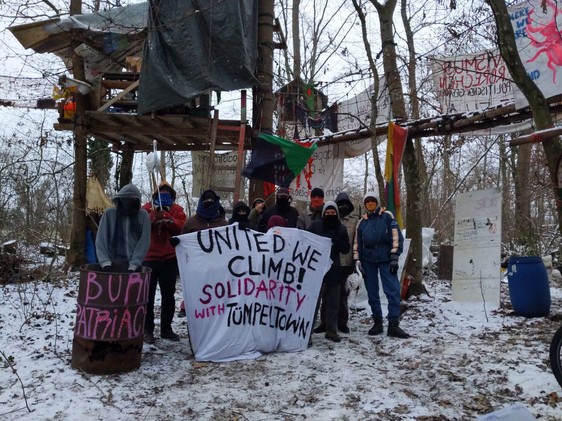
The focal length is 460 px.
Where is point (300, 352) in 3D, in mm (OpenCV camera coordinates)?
(232, 1698, 5438)

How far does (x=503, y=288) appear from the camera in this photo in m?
10.9

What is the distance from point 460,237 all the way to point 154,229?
5.74 metres

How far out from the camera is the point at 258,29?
10391 millimetres

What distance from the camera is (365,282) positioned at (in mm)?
6598

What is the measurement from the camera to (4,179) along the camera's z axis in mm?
10281

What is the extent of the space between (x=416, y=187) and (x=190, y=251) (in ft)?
16.9

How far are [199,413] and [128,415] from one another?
56cm

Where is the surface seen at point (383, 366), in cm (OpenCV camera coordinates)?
(113, 172, 502)

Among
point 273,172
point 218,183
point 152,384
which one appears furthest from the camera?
point 218,183

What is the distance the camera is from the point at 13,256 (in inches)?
373

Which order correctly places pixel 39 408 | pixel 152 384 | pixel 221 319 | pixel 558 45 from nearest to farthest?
pixel 39 408, pixel 152 384, pixel 221 319, pixel 558 45

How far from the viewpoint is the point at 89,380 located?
426 cm

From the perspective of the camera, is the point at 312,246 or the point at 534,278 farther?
the point at 534,278

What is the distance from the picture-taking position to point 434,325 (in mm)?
6840

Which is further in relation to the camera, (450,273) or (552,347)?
(450,273)

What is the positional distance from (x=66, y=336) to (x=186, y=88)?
524cm

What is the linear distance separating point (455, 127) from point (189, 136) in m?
5.61

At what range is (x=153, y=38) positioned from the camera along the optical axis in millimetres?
9203

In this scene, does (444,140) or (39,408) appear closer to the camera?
(39,408)

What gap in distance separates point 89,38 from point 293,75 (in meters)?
8.94

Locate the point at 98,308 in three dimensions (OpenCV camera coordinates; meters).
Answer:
(-1.77, 0.95, 4.43)

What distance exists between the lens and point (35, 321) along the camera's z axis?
21.1ft
